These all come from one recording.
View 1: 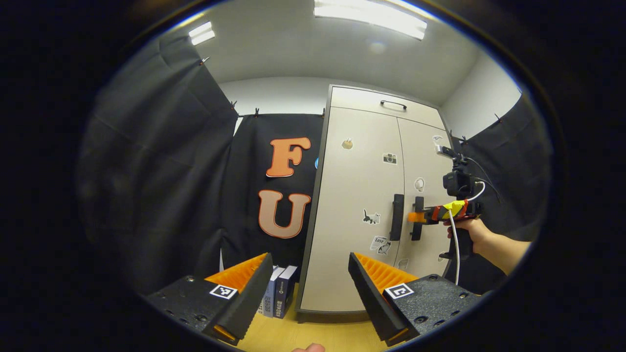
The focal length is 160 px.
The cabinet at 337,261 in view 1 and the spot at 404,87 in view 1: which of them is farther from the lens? the spot at 404,87 in view 1
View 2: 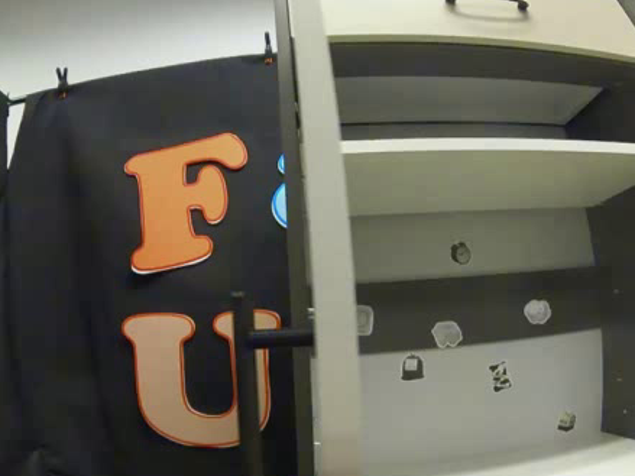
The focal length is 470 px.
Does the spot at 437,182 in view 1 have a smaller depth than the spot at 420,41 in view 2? no
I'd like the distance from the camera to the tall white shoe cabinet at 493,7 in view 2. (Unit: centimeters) 20.8 centimetres
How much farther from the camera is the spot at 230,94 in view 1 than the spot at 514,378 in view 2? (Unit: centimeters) 157.5 centimetres
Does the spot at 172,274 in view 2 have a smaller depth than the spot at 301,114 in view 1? yes
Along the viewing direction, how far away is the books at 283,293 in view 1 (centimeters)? 38.2 centimetres
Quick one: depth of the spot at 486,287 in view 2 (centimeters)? 29.7 centimetres
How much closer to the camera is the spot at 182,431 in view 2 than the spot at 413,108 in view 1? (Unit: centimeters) 11.5 centimetres
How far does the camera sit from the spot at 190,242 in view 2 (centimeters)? 41.5 centimetres
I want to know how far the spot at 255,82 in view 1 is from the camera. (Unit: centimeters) 189.6 centimetres
